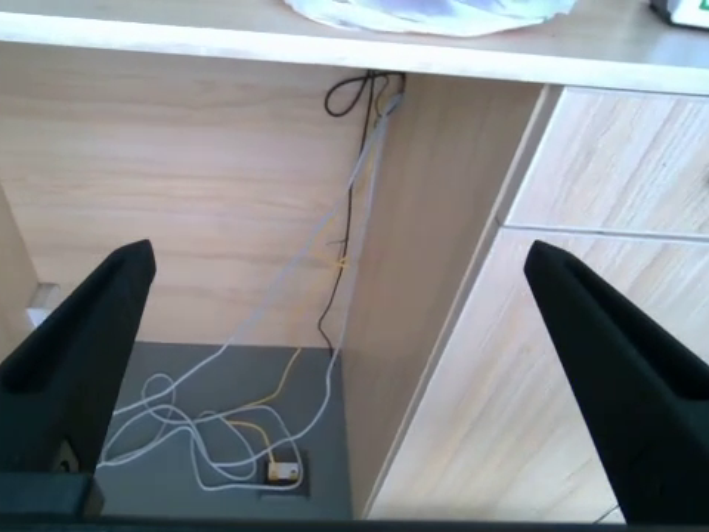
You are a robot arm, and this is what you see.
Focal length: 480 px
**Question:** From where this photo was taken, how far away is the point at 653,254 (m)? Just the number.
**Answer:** 0.494

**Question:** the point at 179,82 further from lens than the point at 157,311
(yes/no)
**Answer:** No.

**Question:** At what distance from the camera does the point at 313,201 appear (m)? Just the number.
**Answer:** 1.010

